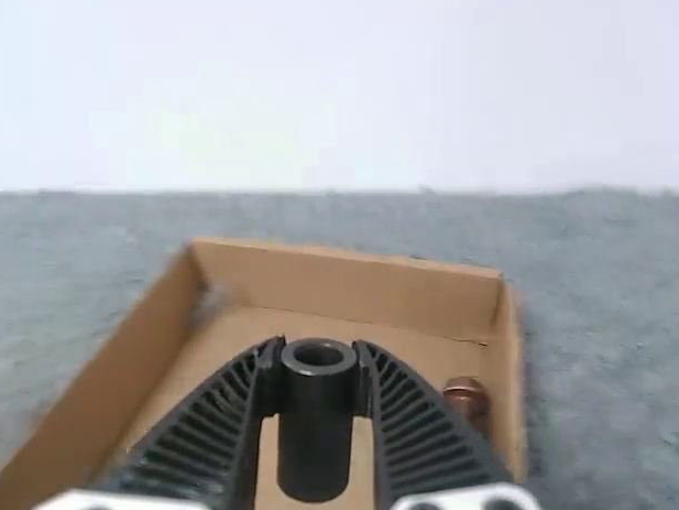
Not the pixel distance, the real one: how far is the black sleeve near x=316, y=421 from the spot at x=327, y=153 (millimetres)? 411 millimetres
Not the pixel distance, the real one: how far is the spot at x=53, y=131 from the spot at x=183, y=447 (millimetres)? 548 millimetres
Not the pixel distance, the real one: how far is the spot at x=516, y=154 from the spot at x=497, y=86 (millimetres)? 70 millimetres
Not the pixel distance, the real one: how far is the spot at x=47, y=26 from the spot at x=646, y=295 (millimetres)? 573 millimetres
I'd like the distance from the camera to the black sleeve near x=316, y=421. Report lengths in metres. 0.119 metres
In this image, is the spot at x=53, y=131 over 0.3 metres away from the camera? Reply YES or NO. YES
